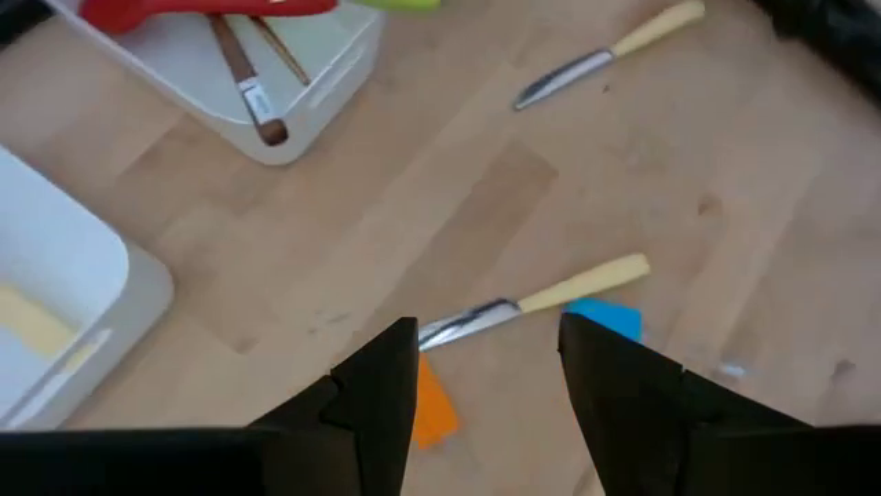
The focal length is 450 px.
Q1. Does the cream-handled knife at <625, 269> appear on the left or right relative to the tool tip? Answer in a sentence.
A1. Measured against the claw, the cream-handled knife at <625, 269> lies right.

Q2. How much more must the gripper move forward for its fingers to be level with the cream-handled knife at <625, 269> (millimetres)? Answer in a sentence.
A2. The approach depth from the fingertips to the cream-handled knife at <625, 269> is about 220mm.

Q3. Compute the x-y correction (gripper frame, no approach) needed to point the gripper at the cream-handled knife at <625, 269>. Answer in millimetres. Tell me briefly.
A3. It's 128mm right and 73mm down in the gripper's frame.

